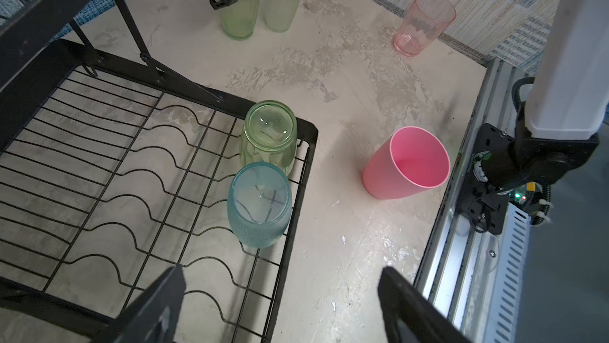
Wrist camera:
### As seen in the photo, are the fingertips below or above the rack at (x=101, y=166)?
In the photo, the fingertips are below the rack at (x=101, y=166).

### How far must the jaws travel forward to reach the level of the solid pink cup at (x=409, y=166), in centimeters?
The axial distance from the jaws to the solid pink cup at (x=409, y=166) is 23.8 centimeters.

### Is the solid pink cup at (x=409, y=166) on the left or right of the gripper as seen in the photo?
To grasp the solid pink cup at (x=409, y=166), the jaws have to slide right.

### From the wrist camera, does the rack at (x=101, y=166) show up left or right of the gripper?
Measured against the claw, the rack at (x=101, y=166) lies left.

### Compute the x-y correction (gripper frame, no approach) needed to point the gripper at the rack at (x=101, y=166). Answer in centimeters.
In the gripper's frame, pointing the fingers straight at the rack at (x=101, y=166) calls for a shift of 24.7 centimeters left and 8.1 centimeters down.

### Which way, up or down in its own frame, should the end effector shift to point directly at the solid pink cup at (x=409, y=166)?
In the gripper's frame, the vertical direction toward the solid pink cup at (x=409, y=166) is down.

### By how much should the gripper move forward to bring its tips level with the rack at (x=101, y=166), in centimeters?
The forward distance from the fingertips along the gripper's axis to the rack at (x=101, y=166) is 22.1 centimeters.

